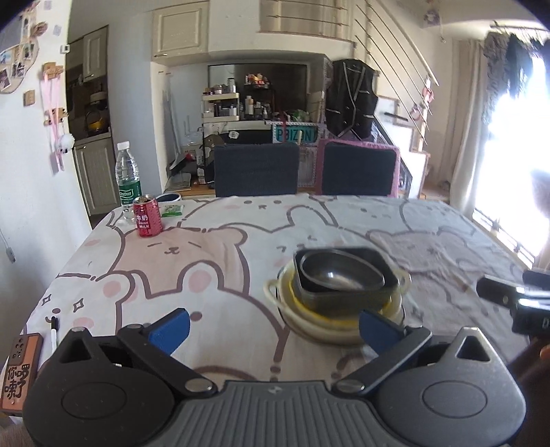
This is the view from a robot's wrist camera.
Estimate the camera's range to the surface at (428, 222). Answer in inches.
~26.9 inches.
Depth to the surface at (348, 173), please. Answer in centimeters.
~121.0 centimeters.
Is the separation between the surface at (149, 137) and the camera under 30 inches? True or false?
False.
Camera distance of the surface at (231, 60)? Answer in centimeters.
~189.9 centimeters.
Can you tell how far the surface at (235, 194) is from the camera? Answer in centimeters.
~114.1 centimeters.
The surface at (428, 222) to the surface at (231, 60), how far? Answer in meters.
~2.258 meters.
